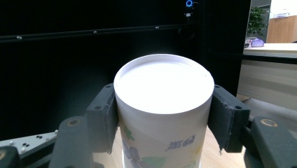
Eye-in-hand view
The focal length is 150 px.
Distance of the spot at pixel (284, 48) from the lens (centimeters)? 128.2
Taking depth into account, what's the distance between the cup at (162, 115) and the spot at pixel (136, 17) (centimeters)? 128.8
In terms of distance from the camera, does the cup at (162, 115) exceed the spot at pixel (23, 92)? no
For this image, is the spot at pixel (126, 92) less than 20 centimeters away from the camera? yes
